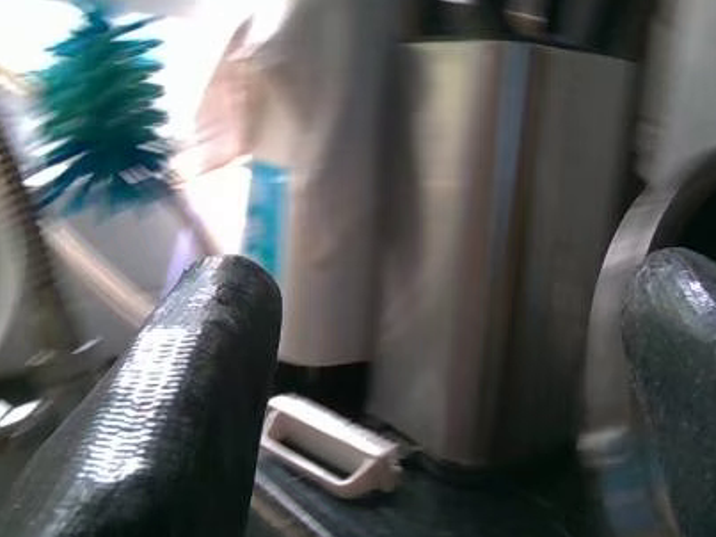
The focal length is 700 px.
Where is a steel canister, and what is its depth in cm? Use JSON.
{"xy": [493, 237], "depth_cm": 35.2}
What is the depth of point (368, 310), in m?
0.413
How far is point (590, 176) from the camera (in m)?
0.373
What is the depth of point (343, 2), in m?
0.388
